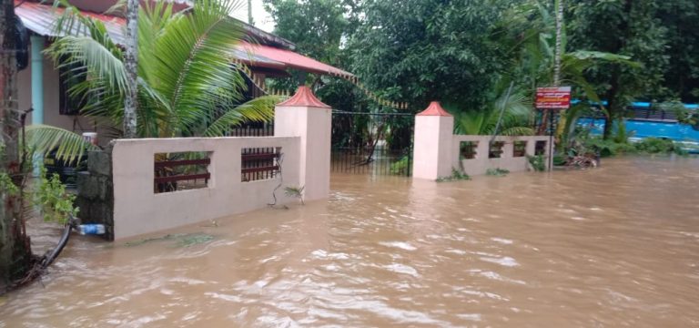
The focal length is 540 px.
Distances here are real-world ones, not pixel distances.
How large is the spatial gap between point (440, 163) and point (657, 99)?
18.7 meters

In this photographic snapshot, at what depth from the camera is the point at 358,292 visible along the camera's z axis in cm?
473

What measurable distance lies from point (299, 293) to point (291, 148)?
4.34 metres

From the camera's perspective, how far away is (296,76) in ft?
55.7

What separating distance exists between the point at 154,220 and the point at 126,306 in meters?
2.30

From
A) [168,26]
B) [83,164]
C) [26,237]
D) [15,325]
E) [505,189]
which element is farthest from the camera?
[505,189]

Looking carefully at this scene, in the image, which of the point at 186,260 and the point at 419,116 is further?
the point at 419,116

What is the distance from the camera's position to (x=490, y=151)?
590 inches

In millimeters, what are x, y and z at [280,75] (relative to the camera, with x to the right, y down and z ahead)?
(-1853, -2393, 14656)

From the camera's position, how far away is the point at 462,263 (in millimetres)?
5734

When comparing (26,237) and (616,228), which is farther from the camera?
(616,228)

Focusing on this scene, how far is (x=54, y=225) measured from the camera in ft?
21.5

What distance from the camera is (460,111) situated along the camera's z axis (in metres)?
15.4

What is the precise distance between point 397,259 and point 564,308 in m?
1.84

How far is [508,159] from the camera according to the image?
603 inches

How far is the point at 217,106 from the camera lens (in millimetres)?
8469

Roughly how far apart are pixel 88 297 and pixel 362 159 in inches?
449

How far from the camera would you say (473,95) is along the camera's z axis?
1511 cm

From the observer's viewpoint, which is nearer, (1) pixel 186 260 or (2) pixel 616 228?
(1) pixel 186 260

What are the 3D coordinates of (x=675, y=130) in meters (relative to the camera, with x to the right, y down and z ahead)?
(16.11, -1.64, 26.83)

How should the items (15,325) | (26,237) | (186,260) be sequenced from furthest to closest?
(186,260) > (26,237) > (15,325)

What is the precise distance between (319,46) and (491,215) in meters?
13.2

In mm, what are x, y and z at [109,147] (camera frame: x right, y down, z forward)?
(-2582, -181, 5852)
